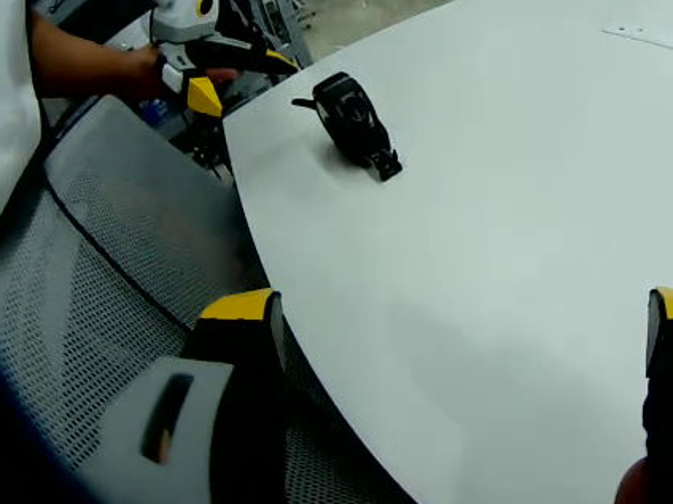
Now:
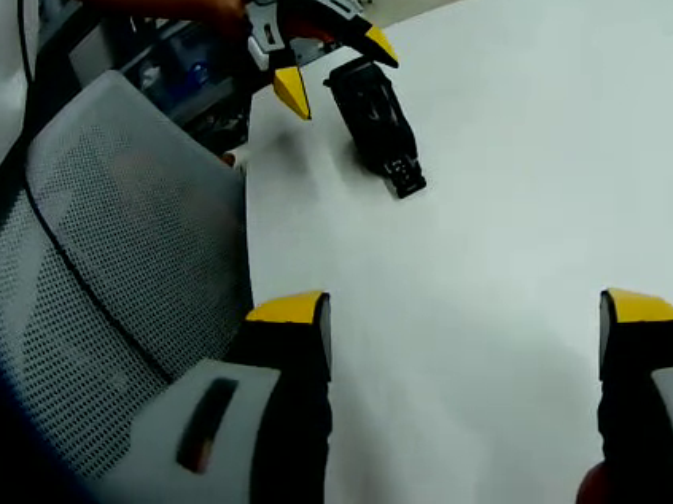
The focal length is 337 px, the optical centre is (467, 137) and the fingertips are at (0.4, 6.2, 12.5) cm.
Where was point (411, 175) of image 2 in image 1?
[390, 163]
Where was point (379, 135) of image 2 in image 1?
[360, 133]
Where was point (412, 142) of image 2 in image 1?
[386, 138]
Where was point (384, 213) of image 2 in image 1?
[369, 197]
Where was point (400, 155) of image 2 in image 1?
[377, 149]
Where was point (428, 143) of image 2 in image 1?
[397, 139]
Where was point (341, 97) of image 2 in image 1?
[324, 105]
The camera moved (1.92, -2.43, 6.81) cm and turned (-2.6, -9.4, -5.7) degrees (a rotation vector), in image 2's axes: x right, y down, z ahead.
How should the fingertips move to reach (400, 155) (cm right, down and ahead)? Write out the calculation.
Same point in image 1: (377, 149)
Lens distortion: small
With the camera's turn undone = (377, 149) rotated by (2.6, 9.4, 5.7) degrees = (434, 128)
Disparity in x = 434 - 400 = 34 px
Pixels from centre = 434 - 467 = -33 px
Depth = (focal length * move right - pixels from centre * move ahead) / disparity = (337 * 1.92 - (-33) * 6.81) / 34 = (647.04 - (-224.73)) / 34 = 871.77 / 34 = 25.6 cm
Right of the camera = (x - centre x) * depth / focal length = (400 - 467) * 25.6 / 337 = -5.1 cm
Down from the camera = (y - centre y) * depth / focal length = (155 - 137) * 25.6 / 337 = 1.4 cm
Offset = (right, down, depth) - fingertips = (-5.1, 1.4, 25.6) - (0.4, 6.2, 12.5) = (-5.5, -4.8, 13.1) cm
Between the fingers? no
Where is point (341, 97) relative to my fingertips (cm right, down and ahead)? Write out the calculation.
Same point in image 1: (324, 105)
Lens distortion: small
With the camera's turn undone = (324, 105) rotated by (2.6, 9.4, 5.7) degrees = (389, 81)
Disparity in x = 389 - 341 = 48 px
Pixels from centre = 389 - 467 = -78 px
Depth = (focal length * move right - pixels from centre * move ahead) / disparity = (337 * 1.92 - (-78) * 6.81) / 48 = (647.04 - (-531.18)) / 48 = 1178.22 / 48 = 24.5 cm
Right of the camera ≈ -9.7 cm
Down from the camera ≈ -3.1 cm
Offset = (right, down, depth) - fingertips = (-9.7, -3.1, 24.5) - (0.4, 6.2, 12.5) = (-10.1, -9.3, 12.0) cm
Between the fingers? no
